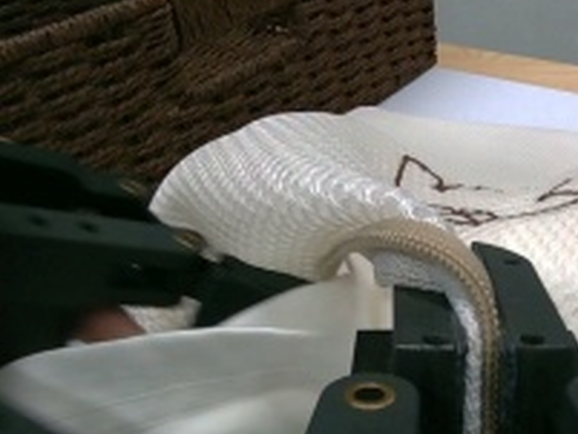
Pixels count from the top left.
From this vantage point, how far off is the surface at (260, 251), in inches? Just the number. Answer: 6.6
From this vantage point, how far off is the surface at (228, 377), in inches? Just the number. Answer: 4.2
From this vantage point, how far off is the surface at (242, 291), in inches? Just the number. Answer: 5.8
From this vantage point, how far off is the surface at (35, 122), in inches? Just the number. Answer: 11.1
